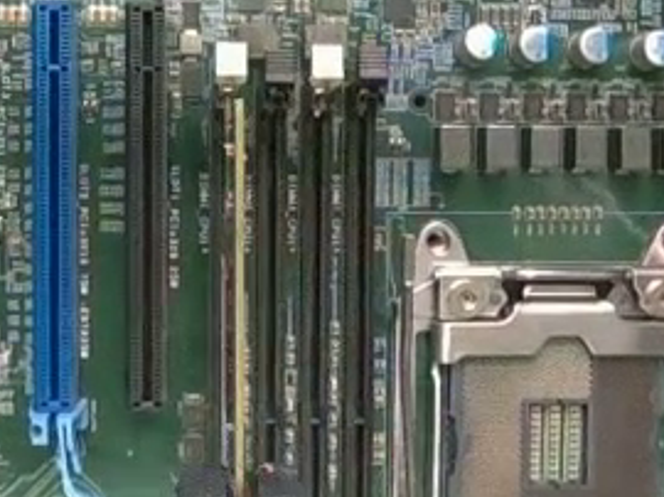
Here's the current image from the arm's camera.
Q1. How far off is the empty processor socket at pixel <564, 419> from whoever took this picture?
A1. Roughly 9.4 in.

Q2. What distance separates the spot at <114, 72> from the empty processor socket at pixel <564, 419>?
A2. Estimated: 5.2 in.

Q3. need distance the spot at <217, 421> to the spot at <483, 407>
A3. approx 2.4 in

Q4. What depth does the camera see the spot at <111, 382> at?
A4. About 8.7 in.

